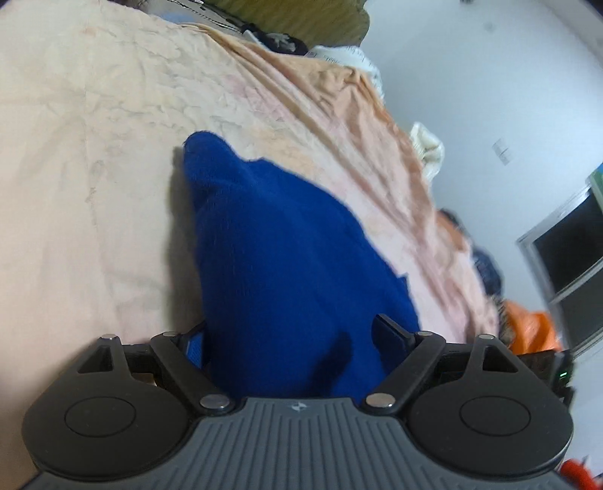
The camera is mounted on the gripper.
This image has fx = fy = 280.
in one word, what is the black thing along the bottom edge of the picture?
gripper
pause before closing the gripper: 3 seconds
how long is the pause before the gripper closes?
3 seconds
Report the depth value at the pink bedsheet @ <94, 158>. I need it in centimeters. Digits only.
14.1
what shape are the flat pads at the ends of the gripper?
they're rounded, like discs.
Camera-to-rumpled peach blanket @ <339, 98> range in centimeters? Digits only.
60.8
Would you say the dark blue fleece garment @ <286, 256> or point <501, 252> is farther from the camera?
point <501, 252>
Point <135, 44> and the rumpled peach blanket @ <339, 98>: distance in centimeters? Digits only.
49.1
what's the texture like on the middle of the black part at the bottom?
it has a row of thin parallel ridges running up and down.
